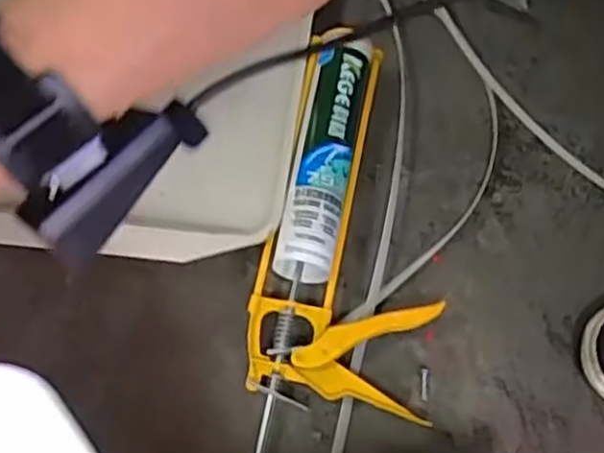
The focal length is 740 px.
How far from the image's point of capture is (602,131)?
66.9 centimetres

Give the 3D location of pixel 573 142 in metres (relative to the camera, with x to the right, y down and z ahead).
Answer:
(0.240, -0.072, 0.662)

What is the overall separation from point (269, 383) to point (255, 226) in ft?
0.425

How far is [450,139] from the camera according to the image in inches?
26.31

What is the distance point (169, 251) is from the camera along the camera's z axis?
0.579 metres

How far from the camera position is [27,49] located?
250 mm

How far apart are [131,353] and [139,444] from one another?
72 mm

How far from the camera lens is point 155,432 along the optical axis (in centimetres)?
55.0

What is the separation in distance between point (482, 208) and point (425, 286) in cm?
8.8

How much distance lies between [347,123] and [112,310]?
242 mm

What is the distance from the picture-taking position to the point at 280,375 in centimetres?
55.5

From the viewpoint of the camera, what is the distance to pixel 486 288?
610mm

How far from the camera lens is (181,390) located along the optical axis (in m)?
0.569

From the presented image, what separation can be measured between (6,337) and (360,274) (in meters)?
0.277

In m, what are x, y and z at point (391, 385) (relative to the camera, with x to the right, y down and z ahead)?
(0.070, 0.125, 0.568)

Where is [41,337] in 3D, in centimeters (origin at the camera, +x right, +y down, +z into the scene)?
(-19.7, 8.5, 56.1)

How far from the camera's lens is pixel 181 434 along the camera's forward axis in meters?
0.551
